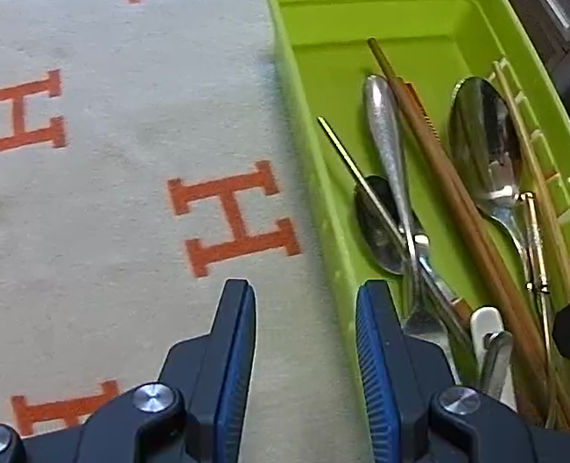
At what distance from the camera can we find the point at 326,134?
0.781 ft

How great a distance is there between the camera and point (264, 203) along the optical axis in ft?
0.755

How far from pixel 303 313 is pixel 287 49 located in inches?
4.15

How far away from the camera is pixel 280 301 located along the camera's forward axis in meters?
0.217

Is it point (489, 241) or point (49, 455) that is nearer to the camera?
point (49, 455)

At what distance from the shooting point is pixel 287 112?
0.809 feet

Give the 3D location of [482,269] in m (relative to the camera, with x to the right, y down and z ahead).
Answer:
(0.082, 0.017, 0.214)

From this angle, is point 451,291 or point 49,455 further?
point 451,291

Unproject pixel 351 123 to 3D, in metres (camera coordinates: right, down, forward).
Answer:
(0.031, -0.050, 0.245)

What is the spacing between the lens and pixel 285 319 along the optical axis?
0.704 ft

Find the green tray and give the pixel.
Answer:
[292, 26]

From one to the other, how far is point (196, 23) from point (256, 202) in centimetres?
10.3

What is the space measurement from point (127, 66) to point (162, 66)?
1.7 cm

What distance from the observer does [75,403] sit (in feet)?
0.633

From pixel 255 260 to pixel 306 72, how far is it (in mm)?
96

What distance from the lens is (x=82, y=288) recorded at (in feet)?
0.685

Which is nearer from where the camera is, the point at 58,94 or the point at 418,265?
the point at 418,265

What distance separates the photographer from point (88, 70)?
0.795ft
